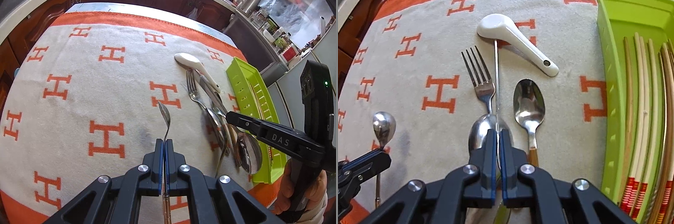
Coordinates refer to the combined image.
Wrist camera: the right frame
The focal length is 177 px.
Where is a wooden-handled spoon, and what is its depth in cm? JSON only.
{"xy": [529, 102], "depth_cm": 15.4}
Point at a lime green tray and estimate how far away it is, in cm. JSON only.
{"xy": [611, 50], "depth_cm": 11.7}
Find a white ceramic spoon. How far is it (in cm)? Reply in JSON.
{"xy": [516, 39], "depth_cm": 18.0}
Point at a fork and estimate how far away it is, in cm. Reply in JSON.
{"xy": [484, 87], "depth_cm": 18.2}
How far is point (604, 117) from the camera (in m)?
0.137
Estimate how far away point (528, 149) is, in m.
0.146
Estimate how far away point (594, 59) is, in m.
0.161
